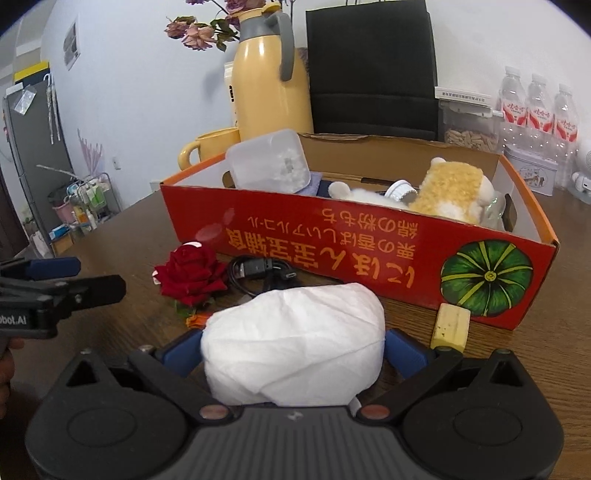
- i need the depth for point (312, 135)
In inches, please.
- 14.7 in
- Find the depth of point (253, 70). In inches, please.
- 14.6 in
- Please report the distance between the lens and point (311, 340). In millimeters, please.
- 107 mm
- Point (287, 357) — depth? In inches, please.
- 4.1 in
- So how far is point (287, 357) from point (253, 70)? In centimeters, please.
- 45.6 cm
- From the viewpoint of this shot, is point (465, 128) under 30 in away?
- Yes
